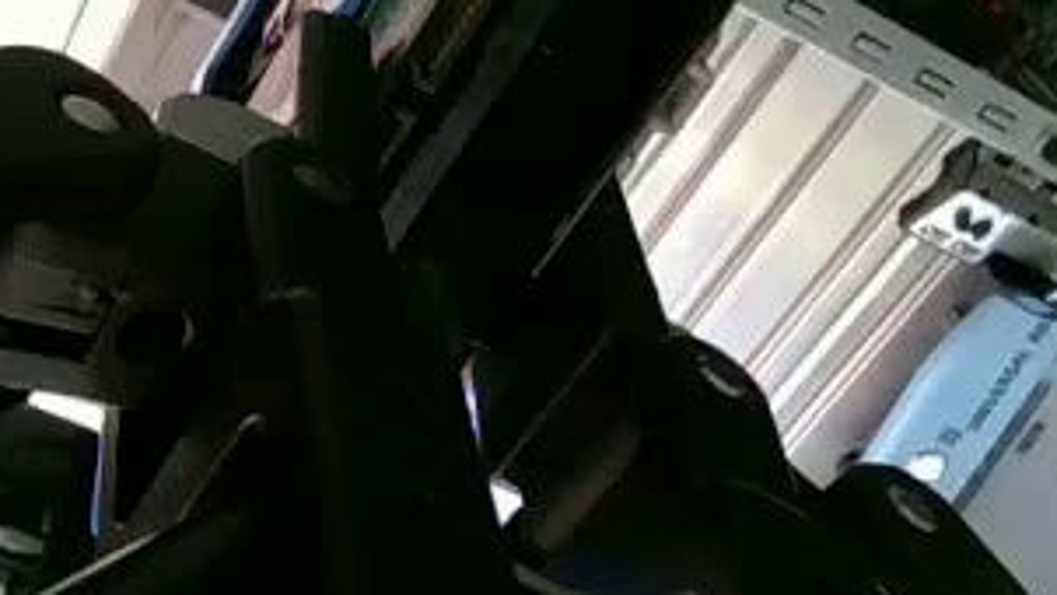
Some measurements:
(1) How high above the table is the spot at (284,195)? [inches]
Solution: approximately 16.7 inches
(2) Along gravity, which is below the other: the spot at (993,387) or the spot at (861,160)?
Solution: the spot at (861,160)
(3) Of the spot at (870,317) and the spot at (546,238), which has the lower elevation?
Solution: the spot at (870,317)
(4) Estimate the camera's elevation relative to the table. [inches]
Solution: approximately 20.7 inches
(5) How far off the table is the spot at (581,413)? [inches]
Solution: approximately 16.6 inches
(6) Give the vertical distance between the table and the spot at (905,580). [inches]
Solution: approximately 17.3 inches
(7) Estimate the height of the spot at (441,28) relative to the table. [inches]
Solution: approximately 15.5 inches
